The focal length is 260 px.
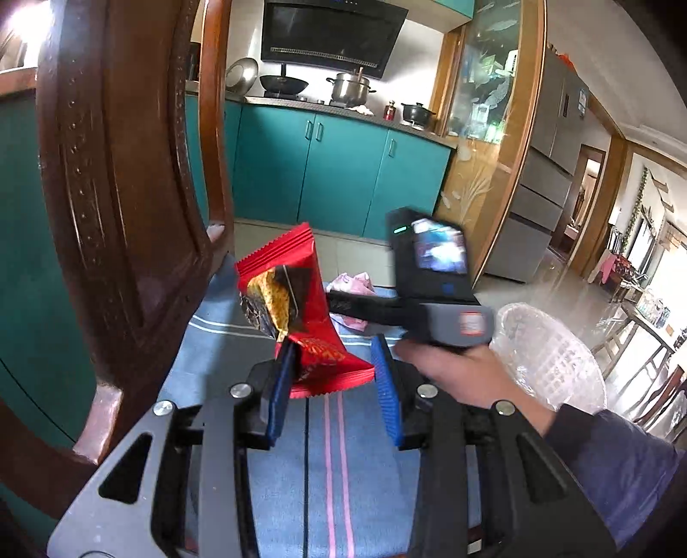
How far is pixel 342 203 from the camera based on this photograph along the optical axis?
60.13 inches

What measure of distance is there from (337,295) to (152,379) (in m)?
0.178

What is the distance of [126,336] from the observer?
0.132 metres

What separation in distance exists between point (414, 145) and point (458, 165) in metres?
0.291

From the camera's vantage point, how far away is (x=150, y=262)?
0.172 m

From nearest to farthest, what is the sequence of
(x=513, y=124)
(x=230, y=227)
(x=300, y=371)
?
(x=300, y=371) → (x=230, y=227) → (x=513, y=124)

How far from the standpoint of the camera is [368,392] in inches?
10.65

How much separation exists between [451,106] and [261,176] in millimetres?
1384

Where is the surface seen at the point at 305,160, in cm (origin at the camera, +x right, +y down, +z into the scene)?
(-15.4, -64.6, 137.4)

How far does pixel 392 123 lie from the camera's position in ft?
4.183

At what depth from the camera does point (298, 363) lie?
107 millimetres

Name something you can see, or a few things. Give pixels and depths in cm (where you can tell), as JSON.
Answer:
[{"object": "white basket", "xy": [554, 361]}, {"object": "red snack wrapper", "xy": [301, 313], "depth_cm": 11.8}, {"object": "blue cloth", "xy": [365, 494], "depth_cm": 17.0}]

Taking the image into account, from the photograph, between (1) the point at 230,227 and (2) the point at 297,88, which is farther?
(2) the point at 297,88

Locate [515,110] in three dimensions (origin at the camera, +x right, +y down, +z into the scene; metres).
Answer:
(0.835, -0.757, 0.810)

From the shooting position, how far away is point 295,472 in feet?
0.594

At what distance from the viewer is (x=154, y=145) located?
160mm

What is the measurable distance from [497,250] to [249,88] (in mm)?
1926

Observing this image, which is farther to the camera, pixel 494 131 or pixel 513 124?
pixel 494 131
